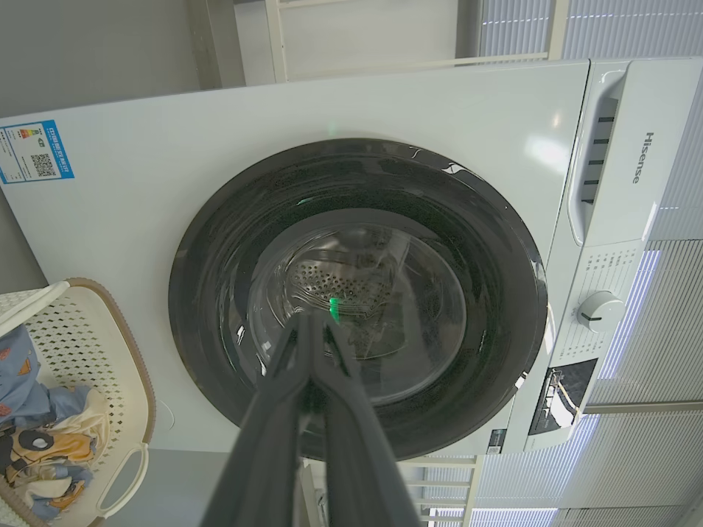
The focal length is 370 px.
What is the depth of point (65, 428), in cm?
45.3
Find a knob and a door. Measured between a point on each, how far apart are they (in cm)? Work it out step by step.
Knob: pixel (600, 312), depth ≈ 43.2 cm
Door: pixel (218, 295), depth ≈ 43.6 cm
Gap in the image plane ≈ 46.0 cm
Depth gap = 43.6 - 43.2 = 0.4 cm
Distance = sqrt(gap in the image plane^2 + depth gap^2) = sqrt(46.0^2 + 0.4^2) = 46.0 cm
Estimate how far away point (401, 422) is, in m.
0.507
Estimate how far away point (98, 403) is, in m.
0.495
